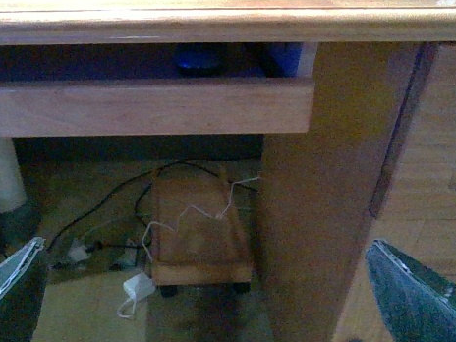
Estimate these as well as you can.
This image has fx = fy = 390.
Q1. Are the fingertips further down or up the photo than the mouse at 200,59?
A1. Down.

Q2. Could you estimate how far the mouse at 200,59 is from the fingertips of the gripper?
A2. Approximately 292mm.

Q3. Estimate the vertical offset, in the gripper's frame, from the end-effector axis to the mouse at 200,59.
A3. 27mm down.

